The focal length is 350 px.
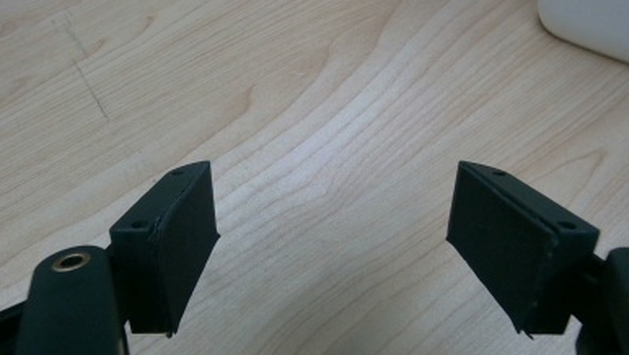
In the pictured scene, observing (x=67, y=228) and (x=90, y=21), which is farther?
(x=90, y=21)

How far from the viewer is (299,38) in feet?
0.671

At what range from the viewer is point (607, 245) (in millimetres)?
137

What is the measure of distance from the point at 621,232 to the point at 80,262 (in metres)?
0.180

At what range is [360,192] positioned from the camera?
0.153 metres

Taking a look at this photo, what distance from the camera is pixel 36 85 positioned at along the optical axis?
19.7cm

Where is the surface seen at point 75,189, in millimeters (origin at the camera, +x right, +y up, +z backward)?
(-111, -6, -160)

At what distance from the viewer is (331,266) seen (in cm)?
13.8

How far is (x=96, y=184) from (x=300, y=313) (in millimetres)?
111

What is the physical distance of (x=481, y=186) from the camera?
0.085 meters

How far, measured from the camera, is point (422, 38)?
7.83 inches

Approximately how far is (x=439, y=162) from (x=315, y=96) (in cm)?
6.8

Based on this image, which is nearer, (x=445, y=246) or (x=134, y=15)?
(x=445, y=246)

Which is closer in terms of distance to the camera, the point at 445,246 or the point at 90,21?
the point at 445,246

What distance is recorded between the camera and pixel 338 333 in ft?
0.414

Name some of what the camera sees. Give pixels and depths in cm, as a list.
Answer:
- bin (602, 21): 17.4 cm

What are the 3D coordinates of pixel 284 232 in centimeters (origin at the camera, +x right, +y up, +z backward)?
(-1.3, -2.2, -14.5)

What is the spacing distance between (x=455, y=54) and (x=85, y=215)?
0.653 ft
